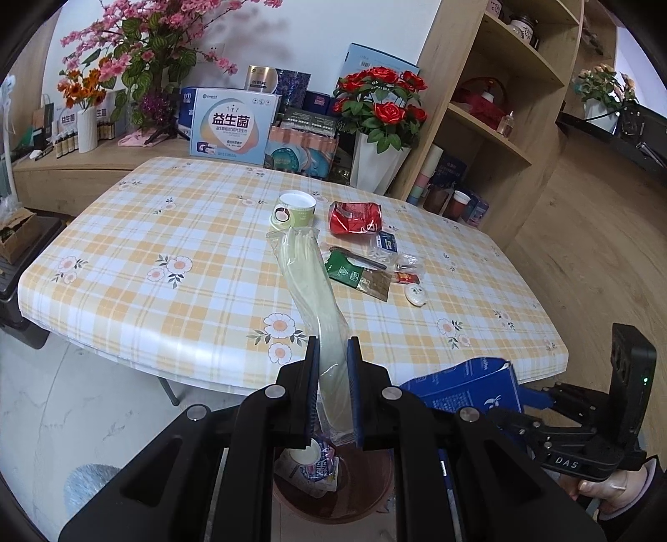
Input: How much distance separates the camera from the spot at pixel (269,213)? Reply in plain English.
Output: That's 48.6 cm.
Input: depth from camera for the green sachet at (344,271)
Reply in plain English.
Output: About 39.3 cm from the camera.
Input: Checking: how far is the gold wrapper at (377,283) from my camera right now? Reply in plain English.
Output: It's roughly 40.0 cm from the lens.
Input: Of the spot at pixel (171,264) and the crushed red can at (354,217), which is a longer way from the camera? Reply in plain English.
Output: The crushed red can at (354,217) sits farther back.
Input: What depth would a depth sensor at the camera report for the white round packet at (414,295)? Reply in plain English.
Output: The white round packet at (414,295) sits about 40.5 cm away.
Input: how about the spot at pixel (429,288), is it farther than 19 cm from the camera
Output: Yep
